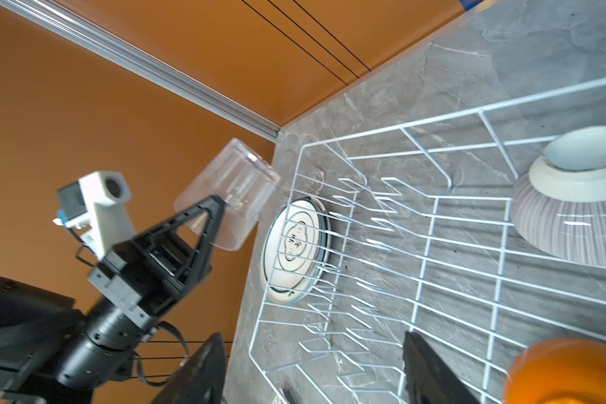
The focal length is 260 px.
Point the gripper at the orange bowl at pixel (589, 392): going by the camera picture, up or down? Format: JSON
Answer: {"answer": "down"}
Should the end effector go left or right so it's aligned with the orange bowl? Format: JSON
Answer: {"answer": "right"}
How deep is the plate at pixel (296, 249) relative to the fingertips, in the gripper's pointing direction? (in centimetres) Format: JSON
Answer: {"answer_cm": 36.7}
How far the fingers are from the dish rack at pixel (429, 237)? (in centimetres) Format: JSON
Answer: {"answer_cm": 28.7}
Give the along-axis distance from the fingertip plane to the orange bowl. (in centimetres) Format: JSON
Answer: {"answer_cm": 3.2}
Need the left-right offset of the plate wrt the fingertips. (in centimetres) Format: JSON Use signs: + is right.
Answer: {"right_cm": -3.0}
